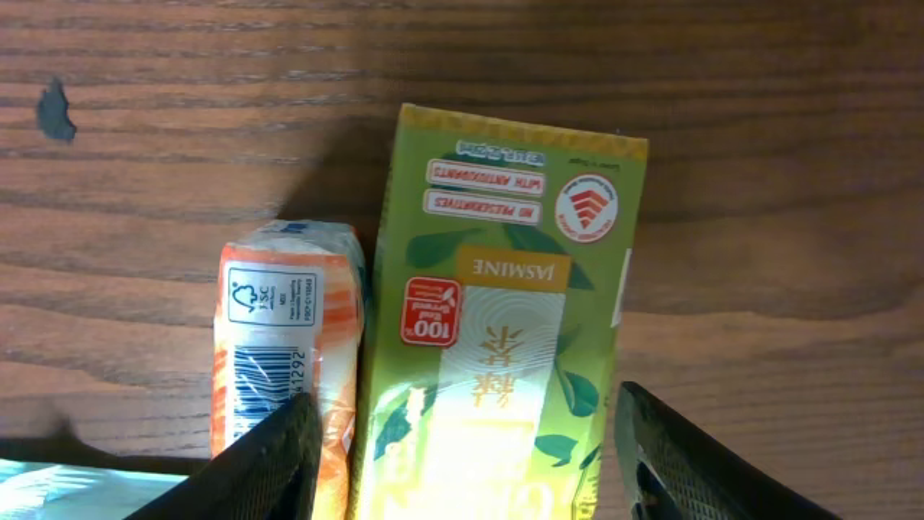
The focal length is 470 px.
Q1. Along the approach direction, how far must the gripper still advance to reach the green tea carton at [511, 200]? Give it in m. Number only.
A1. 0.023

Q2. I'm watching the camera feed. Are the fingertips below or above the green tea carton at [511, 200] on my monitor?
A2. below

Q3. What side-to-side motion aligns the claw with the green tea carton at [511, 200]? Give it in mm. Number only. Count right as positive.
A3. +11

